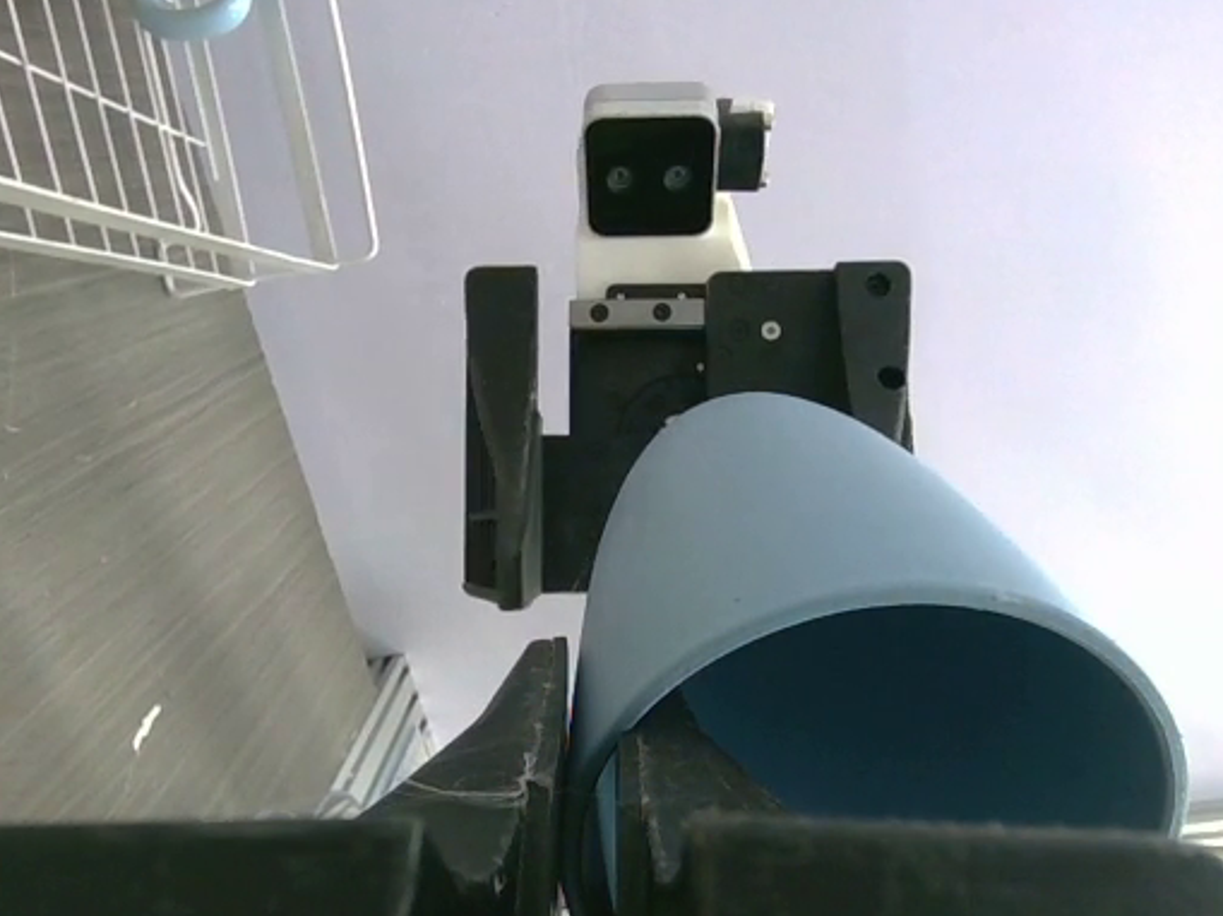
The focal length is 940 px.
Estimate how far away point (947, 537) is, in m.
0.113
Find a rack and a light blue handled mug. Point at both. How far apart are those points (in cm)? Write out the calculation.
Rack: pixel (8, 111), depth: about 47.0 cm
Light blue handled mug: pixel (162, 10), depth: about 48.8 cm
Offset across the image: about 9.3 cm
Depth offset = 48.8 - 47.0 = 1.8 cm
Straight-line distance = sqrt(offset across the image^2 + depth offset^2) = sqrt(9.3^2 + 1.8^2) = 9.5 cm
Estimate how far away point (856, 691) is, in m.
0.174
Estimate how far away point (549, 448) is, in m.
0.296
